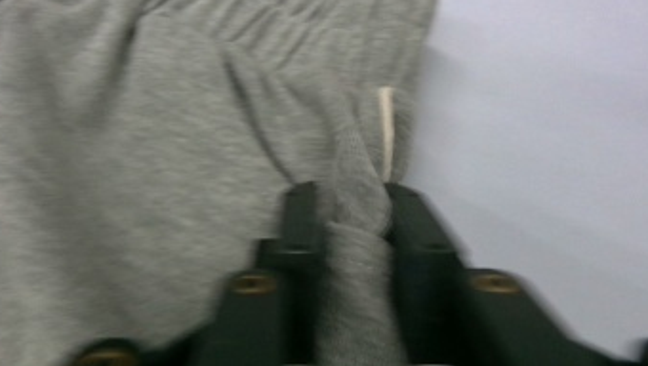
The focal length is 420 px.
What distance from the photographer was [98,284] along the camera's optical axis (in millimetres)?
90

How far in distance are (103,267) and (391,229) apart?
0.065 meters

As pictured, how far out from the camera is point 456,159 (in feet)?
0.413

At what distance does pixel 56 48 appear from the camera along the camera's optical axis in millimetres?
144

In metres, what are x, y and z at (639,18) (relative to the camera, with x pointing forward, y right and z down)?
(0.150, 0.112, -0.059)

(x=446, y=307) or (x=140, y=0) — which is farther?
(x=140, y=0)

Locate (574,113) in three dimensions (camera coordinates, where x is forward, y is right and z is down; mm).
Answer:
(132, 79, -22)

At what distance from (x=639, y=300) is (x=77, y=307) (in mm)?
134

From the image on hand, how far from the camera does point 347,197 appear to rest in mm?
91

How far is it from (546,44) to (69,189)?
15.6 cm

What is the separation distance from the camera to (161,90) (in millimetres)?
128

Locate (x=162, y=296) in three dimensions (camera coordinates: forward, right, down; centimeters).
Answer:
(8.9, -3.5, 2.5)

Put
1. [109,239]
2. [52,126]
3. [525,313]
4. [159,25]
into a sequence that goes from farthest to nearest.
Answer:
[159,25] → [52,126] → [109,239] → [525,313]

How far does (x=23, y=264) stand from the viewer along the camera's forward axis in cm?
9.0

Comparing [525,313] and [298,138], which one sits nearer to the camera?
[525,313]

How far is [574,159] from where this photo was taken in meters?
0.125

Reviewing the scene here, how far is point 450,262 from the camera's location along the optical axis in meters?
0.069

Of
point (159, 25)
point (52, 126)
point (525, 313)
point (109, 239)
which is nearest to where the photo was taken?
point (525, 313)

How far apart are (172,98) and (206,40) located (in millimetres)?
28

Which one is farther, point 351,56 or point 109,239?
point 351,56

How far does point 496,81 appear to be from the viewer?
13.9 centimetres

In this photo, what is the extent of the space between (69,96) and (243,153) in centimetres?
6.4

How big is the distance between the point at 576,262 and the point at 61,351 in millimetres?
125
